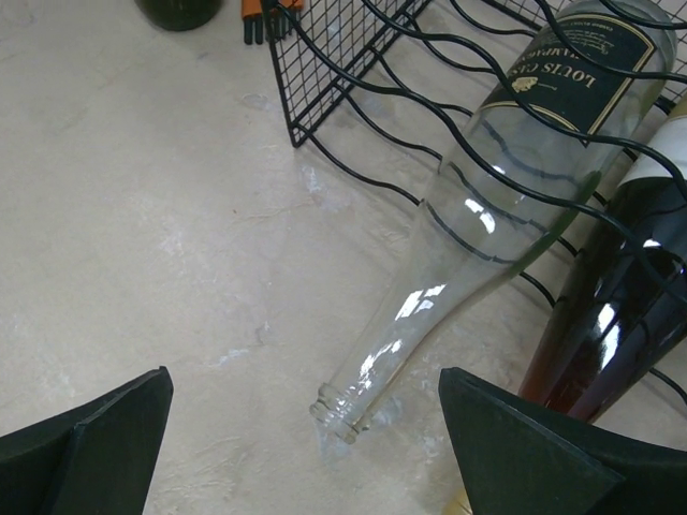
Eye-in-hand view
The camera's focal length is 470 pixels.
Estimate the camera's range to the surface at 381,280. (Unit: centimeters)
Approx. 31 centimeters
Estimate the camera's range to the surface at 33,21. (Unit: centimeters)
Approx. 37 centimeters
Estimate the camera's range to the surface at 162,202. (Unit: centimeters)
Approx. 33 centimeters
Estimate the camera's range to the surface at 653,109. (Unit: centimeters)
Approx. 34 centimeters
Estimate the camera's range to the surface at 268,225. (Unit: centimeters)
Approx. 32 centimeters
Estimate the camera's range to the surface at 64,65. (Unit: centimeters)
Approx. 36 centimeters
